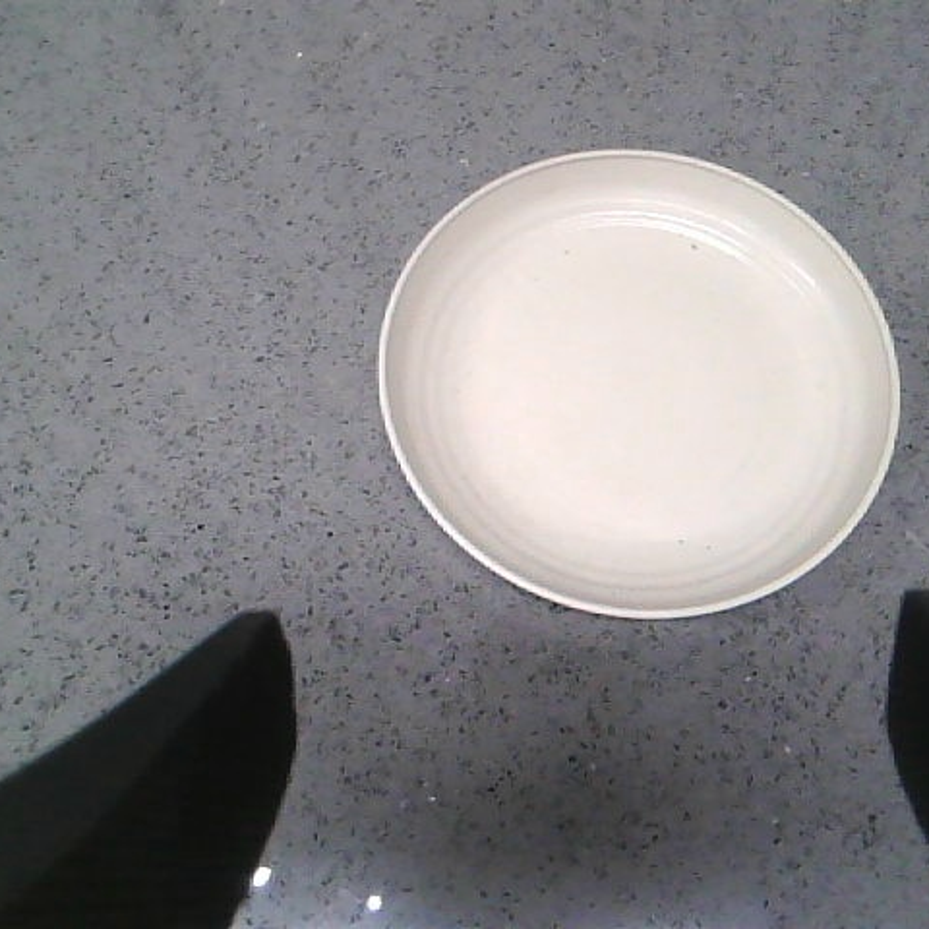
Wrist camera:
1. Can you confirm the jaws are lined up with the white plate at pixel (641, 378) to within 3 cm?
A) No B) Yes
A
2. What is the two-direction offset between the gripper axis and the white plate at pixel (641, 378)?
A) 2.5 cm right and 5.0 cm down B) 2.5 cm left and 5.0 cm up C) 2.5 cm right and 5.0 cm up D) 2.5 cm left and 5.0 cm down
A
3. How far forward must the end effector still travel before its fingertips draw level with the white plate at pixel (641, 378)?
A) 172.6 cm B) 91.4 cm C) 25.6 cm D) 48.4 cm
C
